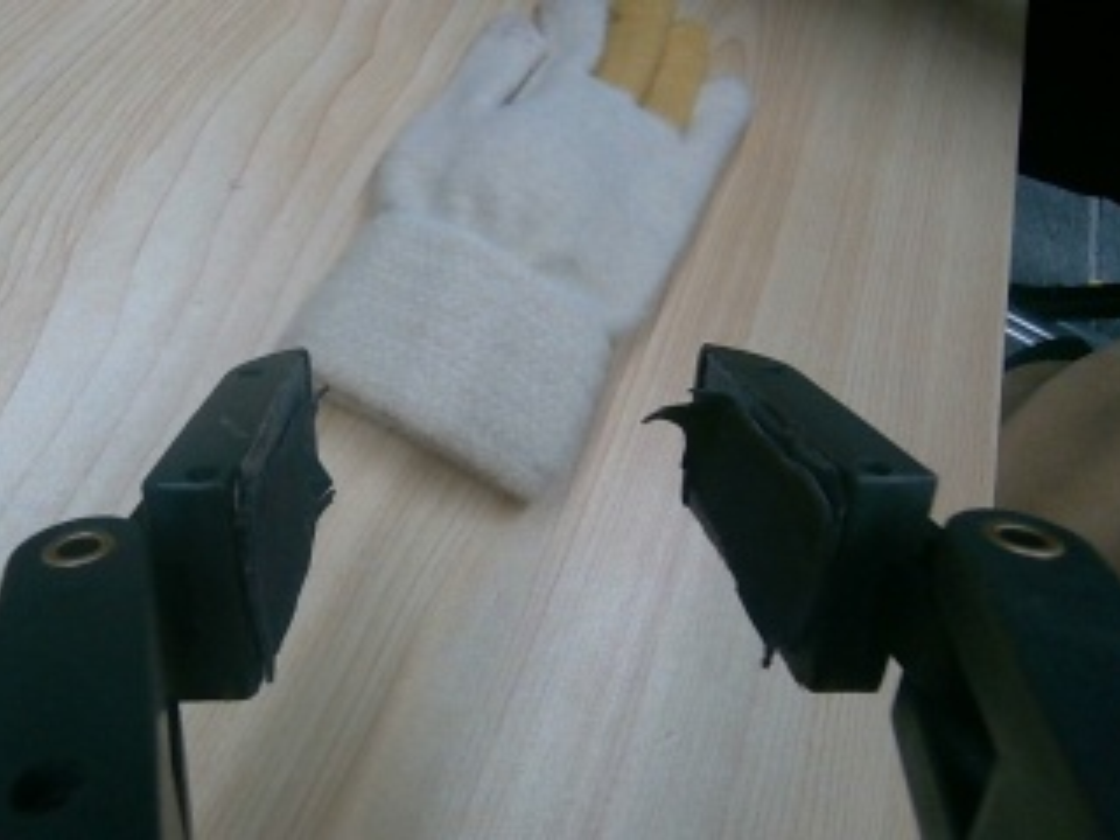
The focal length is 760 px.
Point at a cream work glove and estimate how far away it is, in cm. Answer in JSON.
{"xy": [474, 309], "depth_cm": 18.9}
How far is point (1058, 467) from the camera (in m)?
0.23
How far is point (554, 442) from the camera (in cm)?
18.4
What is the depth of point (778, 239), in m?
0.25
